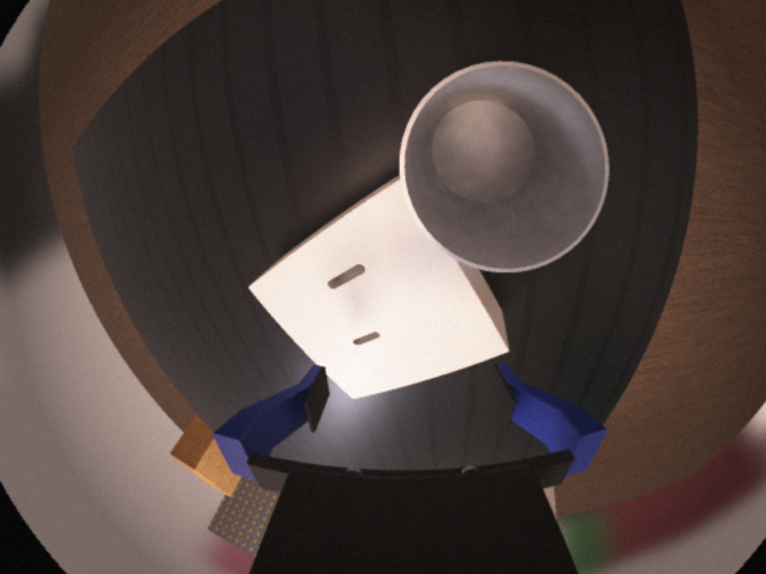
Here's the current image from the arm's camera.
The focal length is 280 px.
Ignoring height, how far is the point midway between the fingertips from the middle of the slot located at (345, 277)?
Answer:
2 inches.
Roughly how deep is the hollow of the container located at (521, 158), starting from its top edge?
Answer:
3 inches.
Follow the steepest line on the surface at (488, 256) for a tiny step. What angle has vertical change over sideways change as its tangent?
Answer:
89°.
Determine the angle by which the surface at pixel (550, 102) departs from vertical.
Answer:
1°.
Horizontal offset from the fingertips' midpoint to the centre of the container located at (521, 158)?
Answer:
4 inches.
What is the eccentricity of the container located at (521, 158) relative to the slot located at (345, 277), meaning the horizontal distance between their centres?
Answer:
4 inches.
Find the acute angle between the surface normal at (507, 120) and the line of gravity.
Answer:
0°.
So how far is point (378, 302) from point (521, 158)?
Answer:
5 inches.
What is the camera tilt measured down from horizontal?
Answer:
55°.
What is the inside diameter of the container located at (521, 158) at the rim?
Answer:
3 inches.
